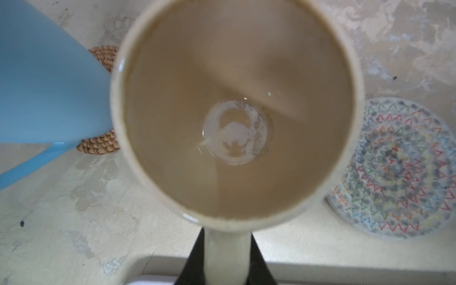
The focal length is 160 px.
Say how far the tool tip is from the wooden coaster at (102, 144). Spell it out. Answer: Fifteen centimetres
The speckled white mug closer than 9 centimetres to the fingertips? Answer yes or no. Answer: Yes
